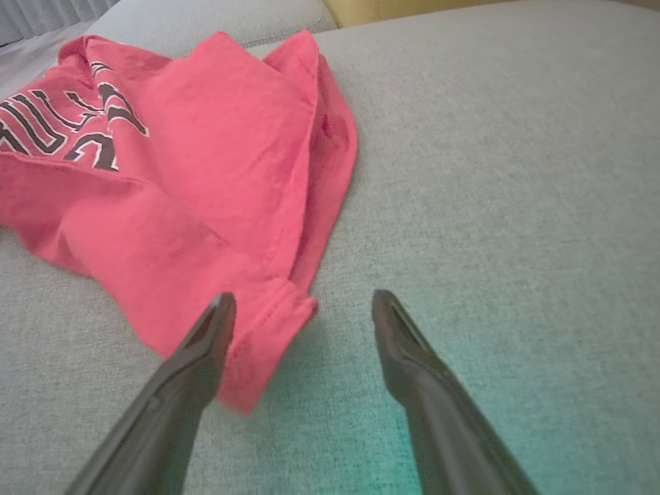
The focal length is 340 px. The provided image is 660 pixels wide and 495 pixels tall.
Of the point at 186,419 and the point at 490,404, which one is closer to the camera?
the point at 186,419

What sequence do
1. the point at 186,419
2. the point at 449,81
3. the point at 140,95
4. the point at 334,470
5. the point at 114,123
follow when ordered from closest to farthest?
the point at 186,419 → the point at 334,470 → the point at 114,123 → the point at 449,81 → the point at 140,95

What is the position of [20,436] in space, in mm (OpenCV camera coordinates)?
(-122, 75, 113)

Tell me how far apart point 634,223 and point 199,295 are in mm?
183

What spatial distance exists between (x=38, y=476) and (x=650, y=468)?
0.671 feet

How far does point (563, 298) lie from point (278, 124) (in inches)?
6.21

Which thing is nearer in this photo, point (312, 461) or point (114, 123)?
point (312, 461)

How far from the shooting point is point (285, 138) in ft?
0.62

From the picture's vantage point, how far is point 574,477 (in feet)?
0.33

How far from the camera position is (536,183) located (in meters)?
0.17

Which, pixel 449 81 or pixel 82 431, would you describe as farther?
pixel 449 81

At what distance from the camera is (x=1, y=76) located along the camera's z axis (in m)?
2.08

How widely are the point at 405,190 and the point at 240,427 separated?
130 millimetres

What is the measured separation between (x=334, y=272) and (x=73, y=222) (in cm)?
12.4

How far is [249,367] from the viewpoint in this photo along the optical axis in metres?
0.11

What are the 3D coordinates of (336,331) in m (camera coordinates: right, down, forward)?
(0.002, 0.033, 0.132)

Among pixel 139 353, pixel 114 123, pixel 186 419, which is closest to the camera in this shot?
pixel 186 419

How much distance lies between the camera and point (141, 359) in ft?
0.42

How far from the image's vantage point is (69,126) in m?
0.25

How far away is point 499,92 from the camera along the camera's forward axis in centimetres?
22.5

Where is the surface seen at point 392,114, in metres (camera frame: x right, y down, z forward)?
(0.037, -0.081, 0.217)

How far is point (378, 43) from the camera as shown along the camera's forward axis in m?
0.31

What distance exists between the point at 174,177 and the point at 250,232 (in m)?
0.07
